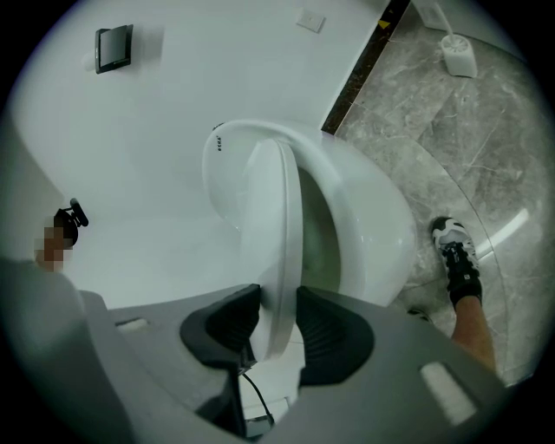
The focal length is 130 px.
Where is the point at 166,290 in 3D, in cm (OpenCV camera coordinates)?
(-74.9, 46.2, 64.7)

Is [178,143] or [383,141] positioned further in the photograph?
[178,143]

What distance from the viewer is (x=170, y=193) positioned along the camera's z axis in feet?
2.467

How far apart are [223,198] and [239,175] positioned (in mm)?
122

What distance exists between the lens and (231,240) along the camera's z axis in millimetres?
1015

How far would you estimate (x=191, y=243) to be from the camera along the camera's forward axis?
0.886 metres

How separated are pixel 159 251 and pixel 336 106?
1459 millimetres

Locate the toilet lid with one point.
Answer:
[273, 212]

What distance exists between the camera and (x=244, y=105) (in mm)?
464

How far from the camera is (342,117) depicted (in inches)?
21.87

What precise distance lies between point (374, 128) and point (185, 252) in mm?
1338

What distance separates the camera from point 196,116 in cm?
44.3

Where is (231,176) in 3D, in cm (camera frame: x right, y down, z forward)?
(-17.1, -16.2, 43.9)

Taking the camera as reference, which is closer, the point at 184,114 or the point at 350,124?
the point at 184,114

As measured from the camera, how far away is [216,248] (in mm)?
938

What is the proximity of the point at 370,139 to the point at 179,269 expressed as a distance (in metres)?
1.339

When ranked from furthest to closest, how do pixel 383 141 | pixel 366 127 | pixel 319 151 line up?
pixel 366 127, pixel 383 141, pixel 319 151

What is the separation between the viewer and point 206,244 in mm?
926
